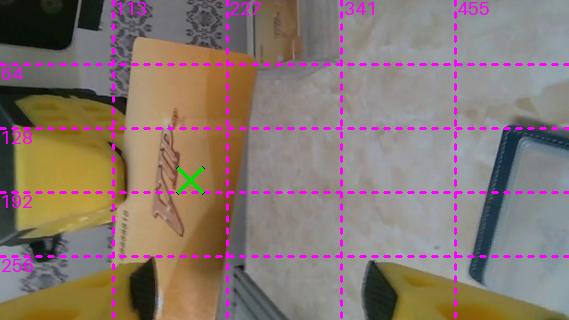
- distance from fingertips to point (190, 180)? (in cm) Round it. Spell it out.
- Three centimetres
